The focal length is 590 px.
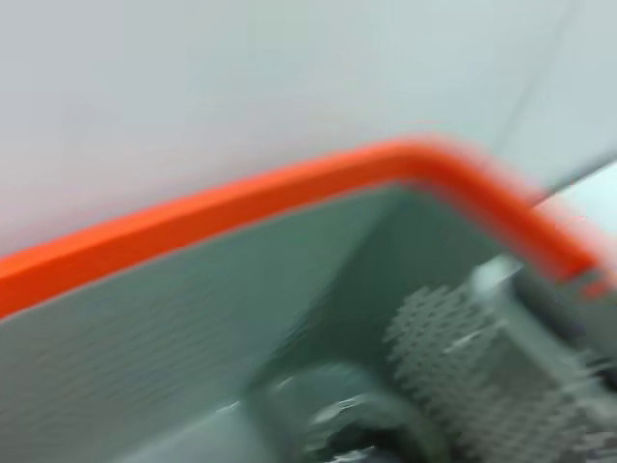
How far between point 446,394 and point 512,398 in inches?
1.79

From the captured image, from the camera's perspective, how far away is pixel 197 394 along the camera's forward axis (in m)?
0.39

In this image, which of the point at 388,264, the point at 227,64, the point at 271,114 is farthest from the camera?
the point at 388,264

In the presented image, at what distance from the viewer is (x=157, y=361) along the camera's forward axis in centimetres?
33.8

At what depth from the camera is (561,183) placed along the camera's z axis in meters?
0.75

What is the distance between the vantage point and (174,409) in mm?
388

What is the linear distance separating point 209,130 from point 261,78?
0.04m

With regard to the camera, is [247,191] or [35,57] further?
[247,191]

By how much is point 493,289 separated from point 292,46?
0.17m

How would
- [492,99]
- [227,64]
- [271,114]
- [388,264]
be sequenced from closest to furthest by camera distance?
[227,64], [271,114], [388,264], [492,99]

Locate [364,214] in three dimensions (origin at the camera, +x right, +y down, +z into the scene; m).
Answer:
(0.038, -0.013, 0.357)

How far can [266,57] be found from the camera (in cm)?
28.1

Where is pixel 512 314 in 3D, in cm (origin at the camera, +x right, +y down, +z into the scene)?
(11.7, 4.5, 33.1)

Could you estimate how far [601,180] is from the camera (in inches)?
31.43

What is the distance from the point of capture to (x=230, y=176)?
1.055 ft

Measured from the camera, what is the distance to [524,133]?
562mm

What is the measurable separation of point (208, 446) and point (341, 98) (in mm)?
246

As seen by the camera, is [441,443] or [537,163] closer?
[441,443]

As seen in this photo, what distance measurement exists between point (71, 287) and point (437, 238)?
20.4cm

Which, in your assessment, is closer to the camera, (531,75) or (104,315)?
(104,315)

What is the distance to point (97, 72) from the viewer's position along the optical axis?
23.3 centimetres

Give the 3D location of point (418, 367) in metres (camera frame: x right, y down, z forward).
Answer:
(0.077, 0.088, 0.390)

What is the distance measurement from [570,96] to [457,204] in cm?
31.0
